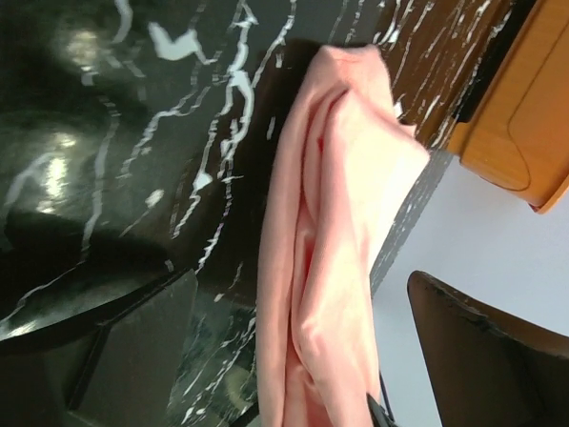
The pink cloth located at (x=322, y=202) lies roughly 3.4 cm from the fingertips.
